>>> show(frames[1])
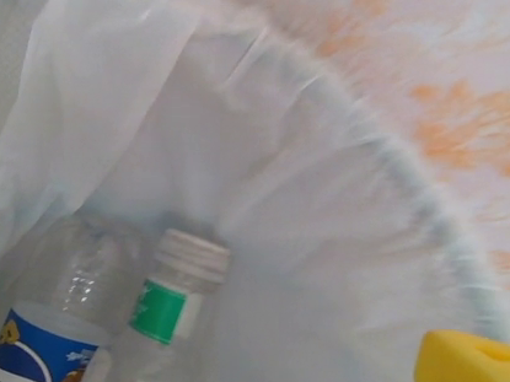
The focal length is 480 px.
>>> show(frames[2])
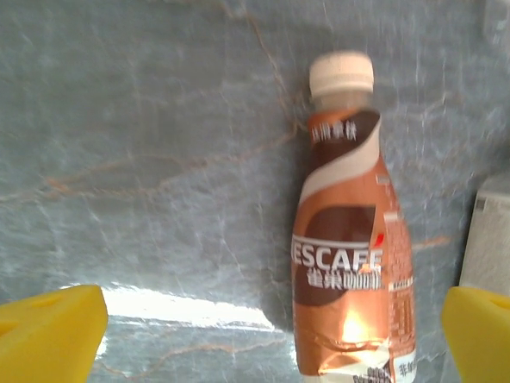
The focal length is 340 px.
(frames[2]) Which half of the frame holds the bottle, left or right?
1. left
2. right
2
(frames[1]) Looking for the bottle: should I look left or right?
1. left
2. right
1
